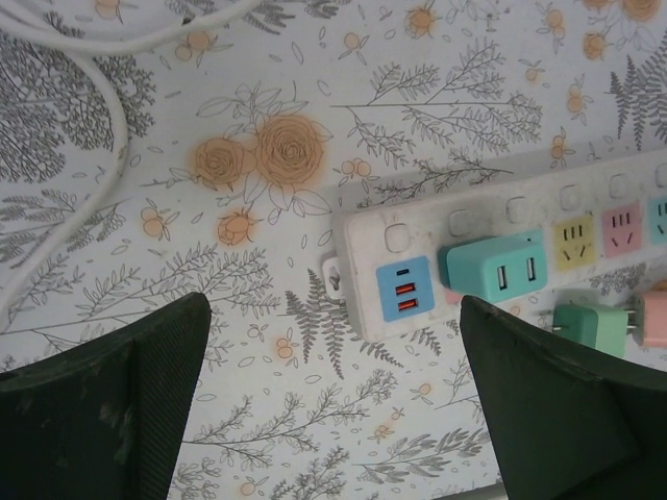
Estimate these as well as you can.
The estimated depth of the pink plug near 653,317 from the camera is 30.7 cm.
The loose green plug near 591,324 lies at roughly 29.1 cm from the camera.
Horizontally, the white power strip near 491,219 is offset from the gripper to the right.
The TCP must translate sideways to align with the pink plug near 653,317, by 24.4 cm right.
Along where the gripper points, the separation between its tips and the white power strip near 491,219 is 9.8 cm.
The remaining forward travel before the fingers are even with the teal plug adapter near 495,264 is 4.6 cm.
